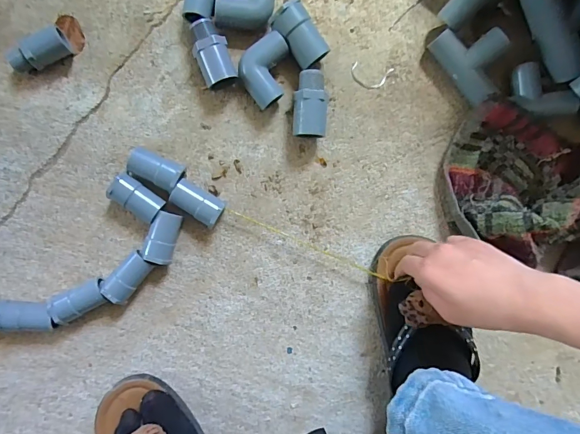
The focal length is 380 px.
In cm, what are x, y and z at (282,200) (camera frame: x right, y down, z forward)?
(-0.9, -1.8, 41.6)

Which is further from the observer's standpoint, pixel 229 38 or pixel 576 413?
pixel 576 413

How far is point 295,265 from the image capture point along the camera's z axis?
42.3 cm

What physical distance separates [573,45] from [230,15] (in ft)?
1.126

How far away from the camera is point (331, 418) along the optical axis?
0.440 meters

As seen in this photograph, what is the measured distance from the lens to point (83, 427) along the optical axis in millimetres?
413

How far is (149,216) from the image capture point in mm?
377

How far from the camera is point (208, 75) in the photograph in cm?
37.5

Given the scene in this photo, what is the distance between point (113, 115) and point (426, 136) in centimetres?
33.5

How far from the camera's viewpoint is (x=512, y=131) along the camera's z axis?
1.382 feet

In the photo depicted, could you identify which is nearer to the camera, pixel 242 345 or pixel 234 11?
pixel 234 11

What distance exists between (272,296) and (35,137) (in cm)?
29.8

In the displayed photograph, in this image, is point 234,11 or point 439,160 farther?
point 439,160

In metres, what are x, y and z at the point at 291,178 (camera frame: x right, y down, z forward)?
(0.001, -0.041, 0.414)

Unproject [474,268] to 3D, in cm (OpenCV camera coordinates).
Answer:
(15.2, 4.3, 32.5)

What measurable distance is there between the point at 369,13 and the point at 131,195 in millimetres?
312

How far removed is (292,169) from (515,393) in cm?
37.2

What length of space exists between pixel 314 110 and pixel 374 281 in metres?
0.196

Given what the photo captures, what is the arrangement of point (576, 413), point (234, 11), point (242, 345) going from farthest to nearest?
point (576, 413)
point (242, 345)
point (234, 11)

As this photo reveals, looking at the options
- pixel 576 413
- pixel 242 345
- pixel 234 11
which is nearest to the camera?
pixel 234 11

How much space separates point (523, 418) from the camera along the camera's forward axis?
199mm

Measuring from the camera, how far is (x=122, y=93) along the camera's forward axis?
392 millimetres

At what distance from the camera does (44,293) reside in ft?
1.290
